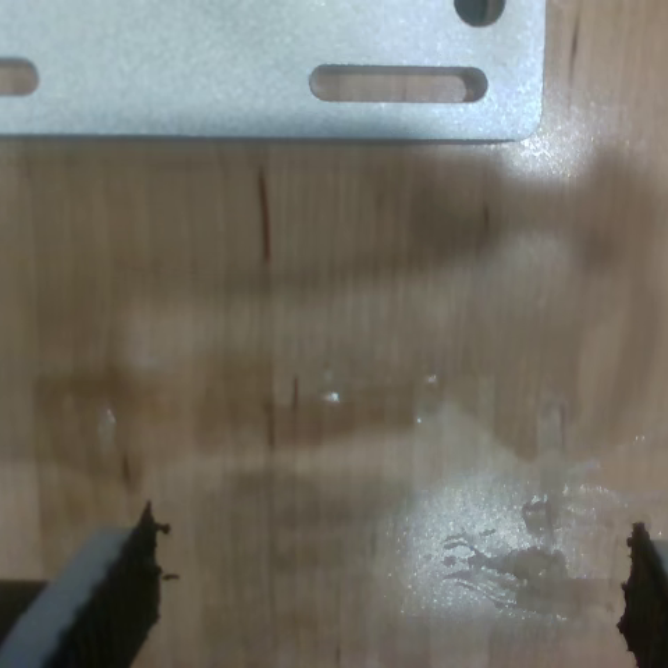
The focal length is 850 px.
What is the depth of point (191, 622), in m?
0.174
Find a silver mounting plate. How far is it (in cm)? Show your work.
Position in the image: (131, 68)
Edges: (36, 70), (543, 70)
Size in pixels = 543 - 36 = 507 px
Actual size: about 9.0 cm
Distance = focal length * actual size / size in pixels = 850 * 9.0 / 507 = 15.1 cm
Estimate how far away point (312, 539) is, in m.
0.175
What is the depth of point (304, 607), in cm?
17.7
